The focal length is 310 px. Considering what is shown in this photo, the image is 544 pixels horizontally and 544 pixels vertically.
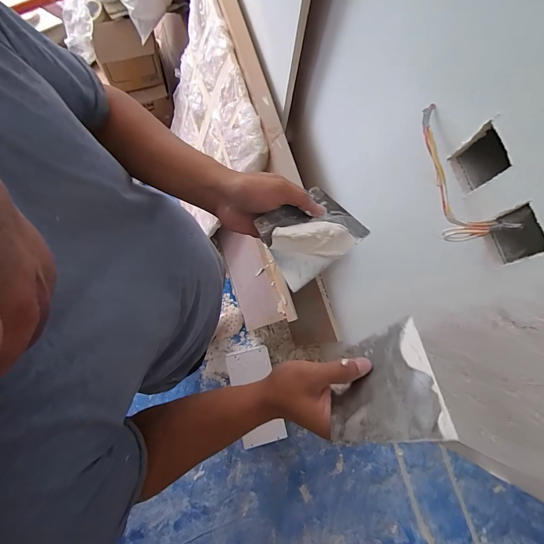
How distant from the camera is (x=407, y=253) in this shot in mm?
869

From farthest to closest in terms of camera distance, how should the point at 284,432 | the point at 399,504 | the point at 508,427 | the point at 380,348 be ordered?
the point at 399,504 → the point at 284,432 → the point at 508,427 → the point at 380,348

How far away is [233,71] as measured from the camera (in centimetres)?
84.6

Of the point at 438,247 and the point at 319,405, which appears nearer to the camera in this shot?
the point at 319,405

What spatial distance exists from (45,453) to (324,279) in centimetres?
99.7

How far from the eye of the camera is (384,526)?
1.365 meters

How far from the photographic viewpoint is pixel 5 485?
182 mm

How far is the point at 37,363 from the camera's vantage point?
0.672 feet

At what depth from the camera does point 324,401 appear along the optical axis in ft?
1.000

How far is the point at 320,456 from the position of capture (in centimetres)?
141.9

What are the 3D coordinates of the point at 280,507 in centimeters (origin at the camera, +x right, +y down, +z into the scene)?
(3.9, 105.3, 138.2)

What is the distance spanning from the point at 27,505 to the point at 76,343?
10.0 centimetres

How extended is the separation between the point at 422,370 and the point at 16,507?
305 millimetres

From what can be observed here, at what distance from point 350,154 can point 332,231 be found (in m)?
0.534

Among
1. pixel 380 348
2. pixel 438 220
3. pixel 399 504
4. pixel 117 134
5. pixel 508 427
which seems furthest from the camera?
pixel 399 504

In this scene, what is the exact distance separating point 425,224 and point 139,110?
71.1 cm

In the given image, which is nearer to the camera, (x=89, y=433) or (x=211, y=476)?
(x=89, y=433)

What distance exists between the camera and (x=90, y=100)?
0.350 metres

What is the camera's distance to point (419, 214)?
2.656ft

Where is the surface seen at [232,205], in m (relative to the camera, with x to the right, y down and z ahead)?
(-0.048, -0.081, 0.375)

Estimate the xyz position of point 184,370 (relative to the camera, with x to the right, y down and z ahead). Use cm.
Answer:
(-18.6, 21.0, 66.1)

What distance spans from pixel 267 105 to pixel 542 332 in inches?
30.48

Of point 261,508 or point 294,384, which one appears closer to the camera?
point 294,384
